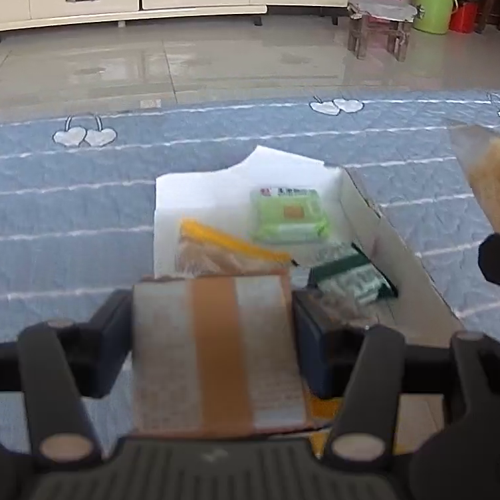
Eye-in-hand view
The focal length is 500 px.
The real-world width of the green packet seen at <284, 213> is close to 5.3 centimetres.
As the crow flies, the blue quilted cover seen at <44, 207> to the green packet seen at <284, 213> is 19.8 centimetres.
